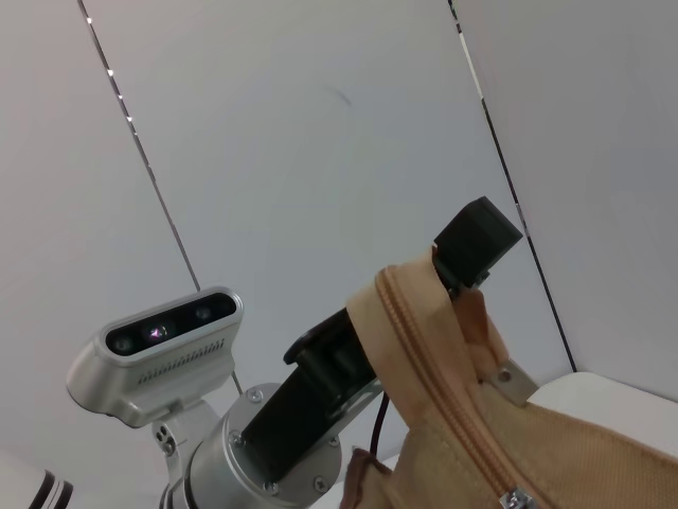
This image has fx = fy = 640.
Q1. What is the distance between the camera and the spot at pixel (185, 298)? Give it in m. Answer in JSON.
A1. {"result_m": 0.295}

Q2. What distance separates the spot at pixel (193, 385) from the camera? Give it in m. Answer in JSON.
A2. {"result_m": 0.289}

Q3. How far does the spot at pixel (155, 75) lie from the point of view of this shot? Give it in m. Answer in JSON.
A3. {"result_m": 0.711}

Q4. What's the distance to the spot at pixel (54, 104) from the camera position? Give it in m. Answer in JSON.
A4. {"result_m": 0.689}

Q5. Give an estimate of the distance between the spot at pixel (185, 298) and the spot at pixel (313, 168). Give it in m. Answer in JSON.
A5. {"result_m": 0.481}

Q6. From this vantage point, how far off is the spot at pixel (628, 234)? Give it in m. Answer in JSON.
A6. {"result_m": 0.670}

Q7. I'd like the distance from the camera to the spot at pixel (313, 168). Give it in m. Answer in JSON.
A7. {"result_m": 0.759}

